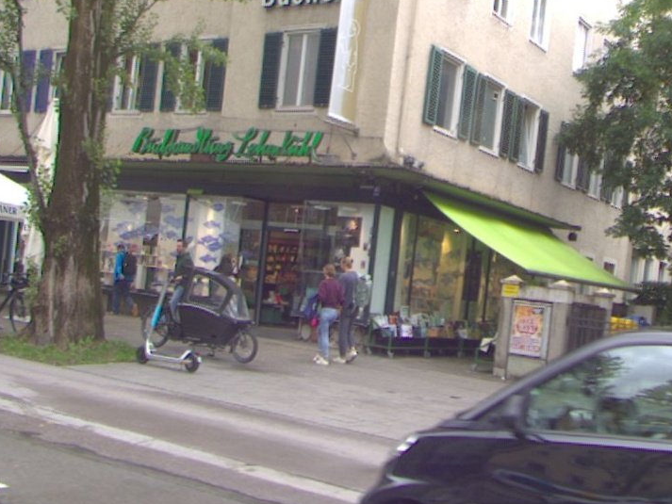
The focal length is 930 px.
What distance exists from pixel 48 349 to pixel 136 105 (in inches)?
448

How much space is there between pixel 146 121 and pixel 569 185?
470 inches

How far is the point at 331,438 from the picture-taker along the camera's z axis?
9.26 meters

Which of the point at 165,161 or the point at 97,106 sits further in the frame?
the point at 165,161

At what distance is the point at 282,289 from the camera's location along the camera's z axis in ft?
76.9

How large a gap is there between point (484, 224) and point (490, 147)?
3785 mm

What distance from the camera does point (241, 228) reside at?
21.7 metres

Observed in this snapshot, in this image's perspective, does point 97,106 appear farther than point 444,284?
No

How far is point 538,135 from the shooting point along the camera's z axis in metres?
24.8

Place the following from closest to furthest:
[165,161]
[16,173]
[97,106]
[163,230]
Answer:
1. [97,106]
2. [165,161]
3. [163,230]
4. [16,173]

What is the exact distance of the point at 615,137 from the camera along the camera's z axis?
23.0 m

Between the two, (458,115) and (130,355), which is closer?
(130,355)

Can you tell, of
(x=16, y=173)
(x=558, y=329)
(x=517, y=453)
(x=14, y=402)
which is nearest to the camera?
(x=517, y=453)

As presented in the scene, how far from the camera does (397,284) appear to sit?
19.2 metres

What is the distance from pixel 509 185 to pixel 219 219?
7.42 metres

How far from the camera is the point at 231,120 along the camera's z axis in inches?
846

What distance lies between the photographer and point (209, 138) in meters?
20.4

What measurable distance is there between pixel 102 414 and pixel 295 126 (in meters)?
11.9

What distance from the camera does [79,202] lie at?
46.5ft

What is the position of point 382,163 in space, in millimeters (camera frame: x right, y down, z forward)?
(964, -1722, 18913)

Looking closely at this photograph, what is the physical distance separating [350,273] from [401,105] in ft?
14.8

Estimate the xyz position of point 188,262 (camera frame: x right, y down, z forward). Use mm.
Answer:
(-2916, 202, 18902)

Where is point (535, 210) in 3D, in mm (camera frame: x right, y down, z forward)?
(5431, -1095, 24949)
